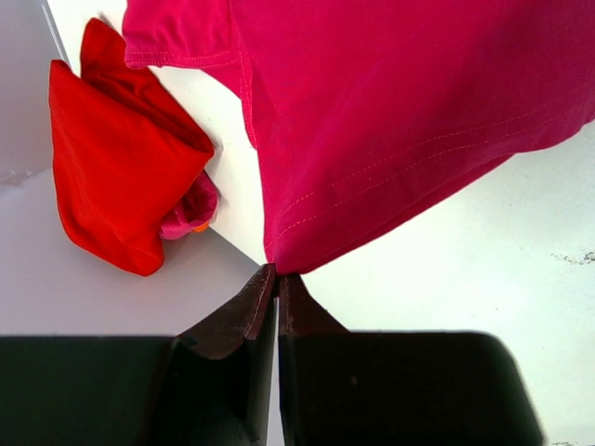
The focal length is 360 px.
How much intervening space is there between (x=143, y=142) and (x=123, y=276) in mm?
213

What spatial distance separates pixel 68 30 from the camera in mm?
416

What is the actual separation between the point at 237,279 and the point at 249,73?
0.34m

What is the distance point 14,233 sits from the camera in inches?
19.41

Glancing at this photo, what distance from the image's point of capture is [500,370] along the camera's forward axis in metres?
0.03

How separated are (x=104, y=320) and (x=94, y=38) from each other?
0.32m

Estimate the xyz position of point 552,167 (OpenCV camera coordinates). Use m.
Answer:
(0.138, -0.033, 0.192)

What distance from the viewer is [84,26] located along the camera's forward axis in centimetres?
39.3

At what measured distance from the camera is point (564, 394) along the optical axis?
0.29 m

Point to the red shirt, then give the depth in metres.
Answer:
[107,167], 0.379 metres

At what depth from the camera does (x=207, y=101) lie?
0.34 meters

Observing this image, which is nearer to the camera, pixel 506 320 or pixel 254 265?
pixel 506 320

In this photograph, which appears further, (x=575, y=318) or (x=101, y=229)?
(x=101, y=229)

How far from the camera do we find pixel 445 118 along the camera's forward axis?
14.4cm

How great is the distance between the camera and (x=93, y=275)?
48.3cm

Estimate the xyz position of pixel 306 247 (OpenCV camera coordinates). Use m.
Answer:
(0.005, 0.007, 0.141)

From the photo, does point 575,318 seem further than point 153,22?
No

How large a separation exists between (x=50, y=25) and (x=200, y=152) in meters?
0.29
